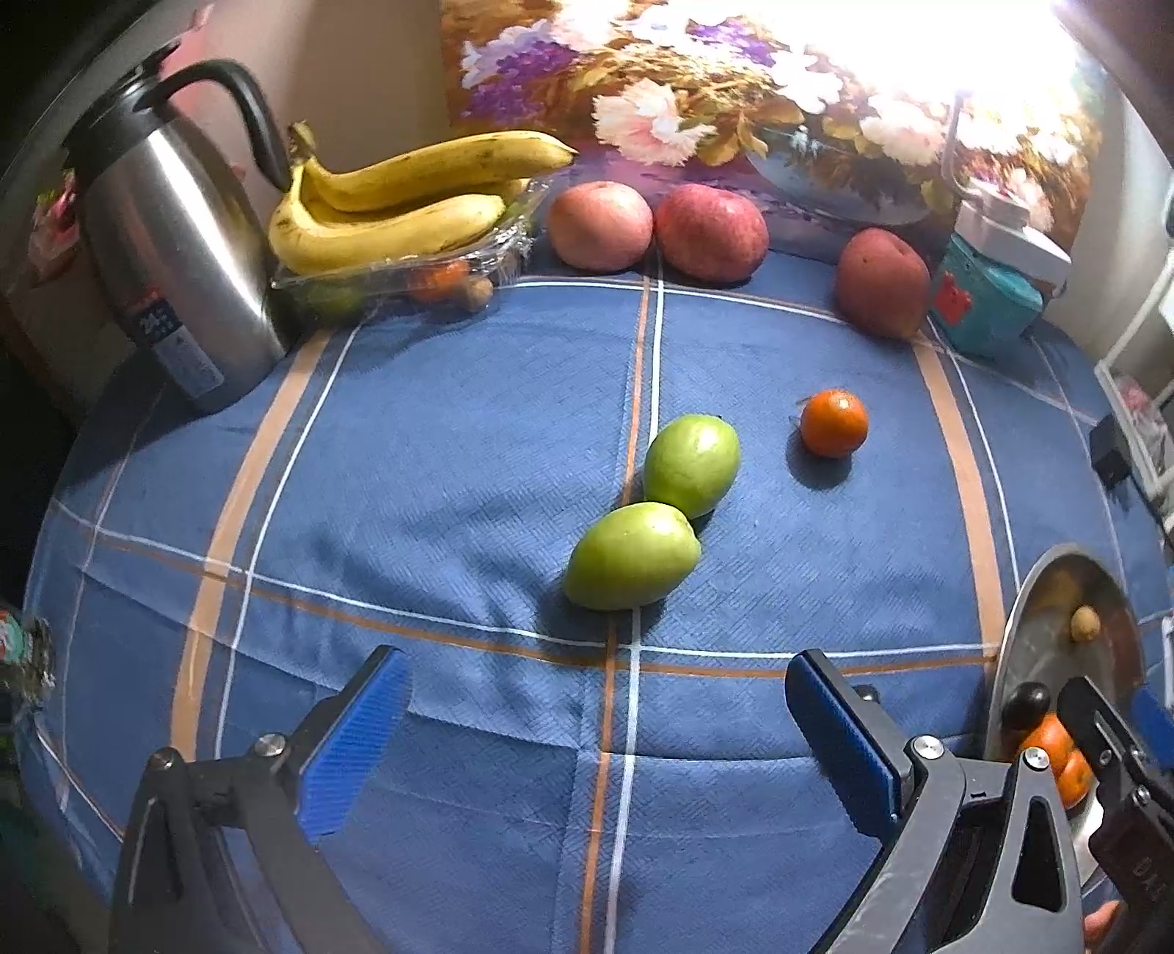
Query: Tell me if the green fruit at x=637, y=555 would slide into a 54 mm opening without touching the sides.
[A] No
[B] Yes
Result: [B] Yes
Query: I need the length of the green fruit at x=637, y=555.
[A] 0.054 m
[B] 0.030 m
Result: [A] 0.054 m
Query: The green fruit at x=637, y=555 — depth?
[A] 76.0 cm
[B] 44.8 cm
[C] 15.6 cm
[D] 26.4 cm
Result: [C] 15.6 cm
